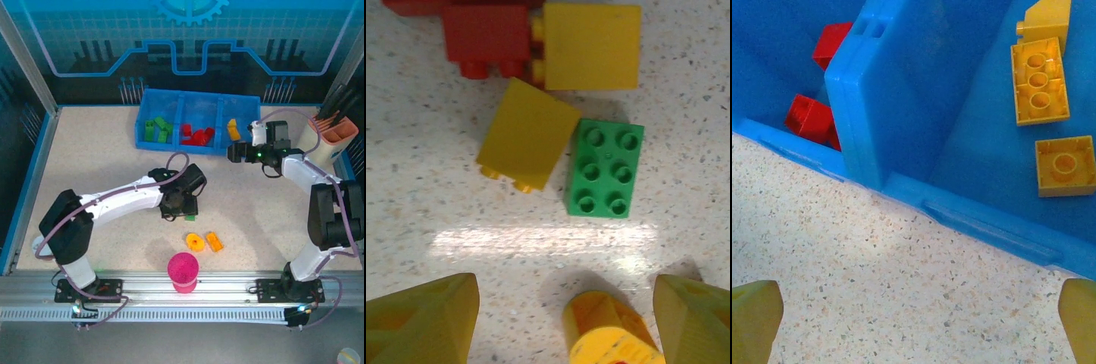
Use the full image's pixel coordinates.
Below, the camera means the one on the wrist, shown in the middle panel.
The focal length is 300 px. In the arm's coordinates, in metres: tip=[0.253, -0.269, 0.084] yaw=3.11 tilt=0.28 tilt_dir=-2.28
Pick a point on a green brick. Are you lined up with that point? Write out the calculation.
Green brick: at (606, 168)
Where the gripper would land: (541, 209)
Error right in the image ≈ 0.030 m
Error up in the image ≈ 0.026 m
Image right, in the arm's axes = (cos(yaw), sin(yaw)) = (cos(3.11), sin(3.11)) = (-1.000, 0.032)
Image up, in the arm's axes = (-sin(yaw), cos(yaw)) = (-0.032, -1.000)
Move = error right · image right + error up · image up = 0.030 · (-1.000, 0.032) + 0.026 · (-0.032, -1.000) = (-0.031, -0.025) m
Goal = tip + move = (0.253, -0.269) + (-0.031, -0.025) = (0.222, -0.294) m
Distance to move = √((-0.031)² + (-0.025)²) = 0.040 m
Lined up (within 0.02 m)? 0.040 ≥ 0.02, so no
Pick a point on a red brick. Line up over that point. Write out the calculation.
Red brick: at (486, 34)
Where the gripper would land: (541, 209)
Error right in the image ≈ -0.022 m
Error up in the image ≈ 0.082 m
Image right, in the arm's axes = (cos(yaw), sin(yaw)) = (cos(3.11), sin(3.11)) = (-1.000, 0.032)
Image up, in the arm's axes = (-sin(yaw), cos(yaw)) = (-0.032, -1.000)
Move = error right · image right + error up · image up = -0.022 · (-1.000, 0.032) + 0.082 · (-0.032, -1.000) = (0.019, -0.083) m
Goal = tip + move = (0.253, -0.269) + (0.019, -0.083) = (0.272, -0.352) m
Distance to move = √(0.019² + (-0.083)²) = 0.085 m
Already lined up (within 0.02 m)? 0.085 ≥ 0.02, so no
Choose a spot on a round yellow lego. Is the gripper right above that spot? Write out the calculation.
Round yellow lego: at (610, 336)
Where the gripper would land: (541, 209)
Error right in the image ≈ 0.032 m
Error up in the image ≈ -0.063 m
Image right, in the arm's axes = (cos(yaw), sin(yaw)) = (cos(3.11), sin(3.11)) = (-1.000, 0.032)
Image up, in the arm's axes = (-sin(yaw), cos(yaw)) = (-0.032, -1.000)
Move = error right · image right + error up · image up = 0.032 · (-1.000, 0.032) + (-0.063) · (-0.032, -1.000) = (-0.030, 0.064) m
Goal = tip + move = (0.253, -0.269) + (-0.030, 0.064) = (0.223, -0.205) m
Distance to move = √((-0.030)² + 0.064²) = 0.071 m
Lined up (within 0.02 m)? 0.071 ≥ 0.02, so no
